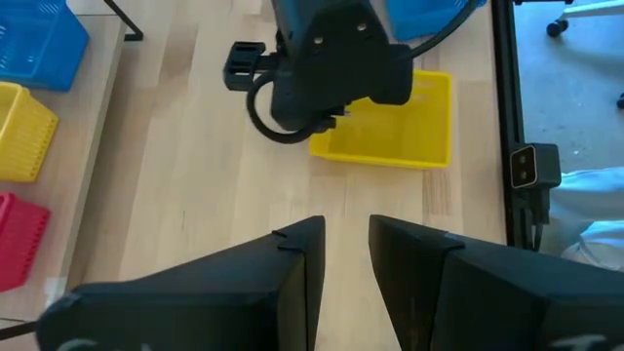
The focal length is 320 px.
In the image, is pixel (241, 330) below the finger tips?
yes
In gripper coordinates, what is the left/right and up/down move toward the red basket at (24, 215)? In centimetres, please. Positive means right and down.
(-33.4, 10.3)
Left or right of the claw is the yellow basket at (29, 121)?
left
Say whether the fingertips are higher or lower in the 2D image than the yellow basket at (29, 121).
lower
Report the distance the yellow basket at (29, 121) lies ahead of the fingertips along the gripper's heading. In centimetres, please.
27.4
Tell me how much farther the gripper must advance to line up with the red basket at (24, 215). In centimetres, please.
21.5
